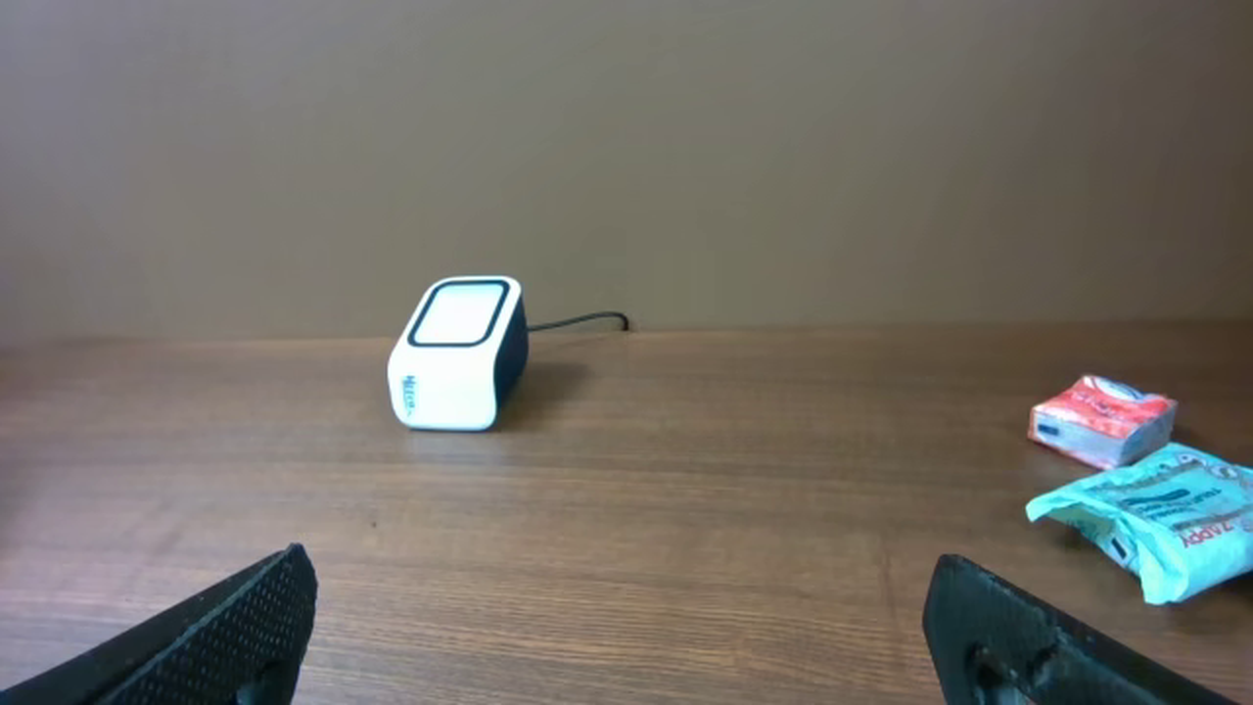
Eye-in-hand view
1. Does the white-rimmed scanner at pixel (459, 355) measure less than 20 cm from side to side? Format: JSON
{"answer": true}
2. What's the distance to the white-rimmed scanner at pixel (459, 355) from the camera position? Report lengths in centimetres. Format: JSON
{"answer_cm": 48.0}
